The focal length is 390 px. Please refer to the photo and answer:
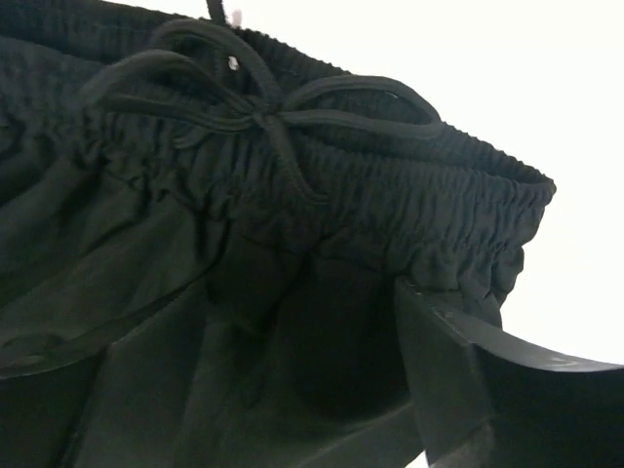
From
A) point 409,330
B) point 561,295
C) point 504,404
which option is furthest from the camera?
point 561,295

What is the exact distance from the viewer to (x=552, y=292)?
0.558 ft

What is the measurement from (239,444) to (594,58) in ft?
0.624

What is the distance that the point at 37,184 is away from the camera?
5.67 inches

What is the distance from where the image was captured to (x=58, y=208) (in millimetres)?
146

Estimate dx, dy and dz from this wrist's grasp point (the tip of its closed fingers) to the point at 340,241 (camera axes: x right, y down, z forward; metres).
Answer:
(0.014, -0.018, -0.017)

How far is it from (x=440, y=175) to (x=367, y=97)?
35mm

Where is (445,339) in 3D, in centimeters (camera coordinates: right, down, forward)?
(3.1, 2.4, 9.0)

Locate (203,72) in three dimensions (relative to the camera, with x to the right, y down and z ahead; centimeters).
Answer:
(-3.6, -5.4, 12.5)

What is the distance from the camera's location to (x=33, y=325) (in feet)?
0.493

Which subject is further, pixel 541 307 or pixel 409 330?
pixel 541 307

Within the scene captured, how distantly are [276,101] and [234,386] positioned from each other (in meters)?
0.105

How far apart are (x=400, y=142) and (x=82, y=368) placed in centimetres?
10.6

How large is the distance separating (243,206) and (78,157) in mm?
65

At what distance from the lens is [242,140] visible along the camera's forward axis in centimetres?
13.0

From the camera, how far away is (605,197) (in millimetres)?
148

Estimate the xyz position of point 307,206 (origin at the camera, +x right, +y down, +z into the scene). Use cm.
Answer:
(-0.2, -1.0, 13.0)

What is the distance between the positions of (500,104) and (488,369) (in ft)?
0.363

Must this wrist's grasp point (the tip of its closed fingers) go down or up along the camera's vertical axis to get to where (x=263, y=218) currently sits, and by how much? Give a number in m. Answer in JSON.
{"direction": "up", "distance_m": 0.025}

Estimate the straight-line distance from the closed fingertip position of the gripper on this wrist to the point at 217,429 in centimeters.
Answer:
6.5

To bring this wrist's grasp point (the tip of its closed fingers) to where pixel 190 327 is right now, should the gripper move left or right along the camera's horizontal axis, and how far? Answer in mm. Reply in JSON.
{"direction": "left", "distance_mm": 35}

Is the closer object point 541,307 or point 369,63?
point 369,63

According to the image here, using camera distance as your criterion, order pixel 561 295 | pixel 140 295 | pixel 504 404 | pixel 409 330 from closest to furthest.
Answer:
pixel 504 404 → pixel 409 330 → pixel 140 295 → pixel 561 295

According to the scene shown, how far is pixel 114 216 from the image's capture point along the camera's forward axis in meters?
0.143

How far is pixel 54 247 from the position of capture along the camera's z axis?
0.490 feet

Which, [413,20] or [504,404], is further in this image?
[413,20]

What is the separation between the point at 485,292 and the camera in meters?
0.136
